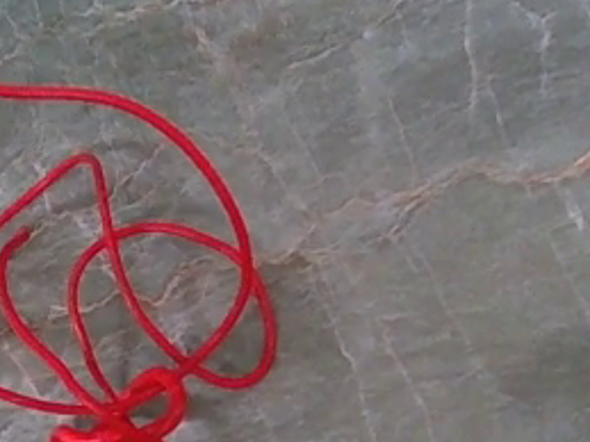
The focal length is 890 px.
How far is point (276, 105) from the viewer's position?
17.0 centimetres

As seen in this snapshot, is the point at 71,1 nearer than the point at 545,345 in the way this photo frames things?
No

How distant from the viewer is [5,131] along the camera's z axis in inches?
7.36

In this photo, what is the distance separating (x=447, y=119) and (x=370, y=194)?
1.8cm

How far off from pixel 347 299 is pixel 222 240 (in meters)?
0.027

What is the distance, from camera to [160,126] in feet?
0.577

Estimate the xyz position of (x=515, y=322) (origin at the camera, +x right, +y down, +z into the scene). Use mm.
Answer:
(36, 17, 150)

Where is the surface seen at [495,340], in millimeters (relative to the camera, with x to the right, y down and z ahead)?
(33, 20, 151)

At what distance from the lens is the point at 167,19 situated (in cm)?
18.0

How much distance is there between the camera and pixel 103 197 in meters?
0.168

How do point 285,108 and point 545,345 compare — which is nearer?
point 545,345

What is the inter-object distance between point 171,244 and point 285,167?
26mm

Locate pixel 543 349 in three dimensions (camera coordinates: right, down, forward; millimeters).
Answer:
(40, 21, 148)

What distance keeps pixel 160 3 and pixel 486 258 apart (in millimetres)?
82

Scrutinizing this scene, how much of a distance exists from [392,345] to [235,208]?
0.039m

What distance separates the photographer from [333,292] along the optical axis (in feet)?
0.525

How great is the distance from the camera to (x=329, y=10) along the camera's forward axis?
0.170m

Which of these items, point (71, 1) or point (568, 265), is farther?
point (71, 1)

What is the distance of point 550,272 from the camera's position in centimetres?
15.0

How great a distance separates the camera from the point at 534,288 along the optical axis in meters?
0.151

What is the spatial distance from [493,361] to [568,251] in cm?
2.1
